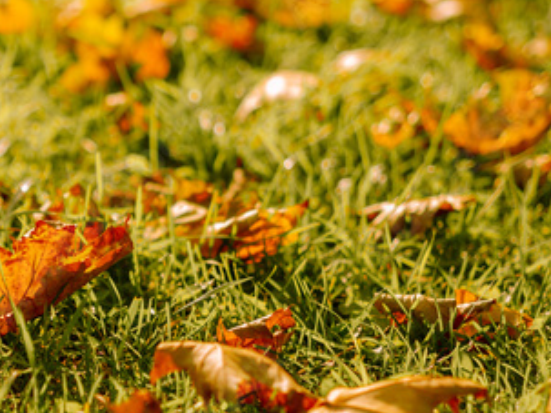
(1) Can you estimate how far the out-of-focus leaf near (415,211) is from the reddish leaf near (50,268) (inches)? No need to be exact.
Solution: 9
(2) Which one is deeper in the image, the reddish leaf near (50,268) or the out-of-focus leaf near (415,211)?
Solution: out-of-focus leaf
